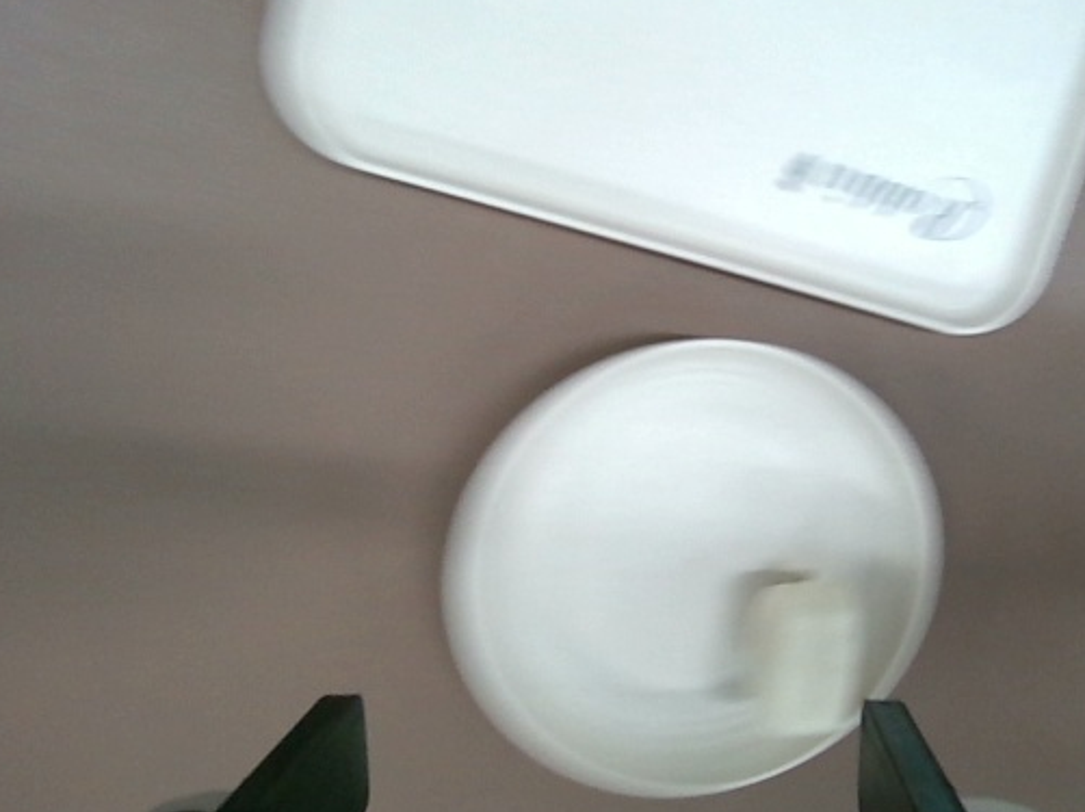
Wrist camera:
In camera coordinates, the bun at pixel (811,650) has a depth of 13.9 in.
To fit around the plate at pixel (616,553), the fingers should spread 8.5 in.
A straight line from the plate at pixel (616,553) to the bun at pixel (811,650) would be 3.6 in long.
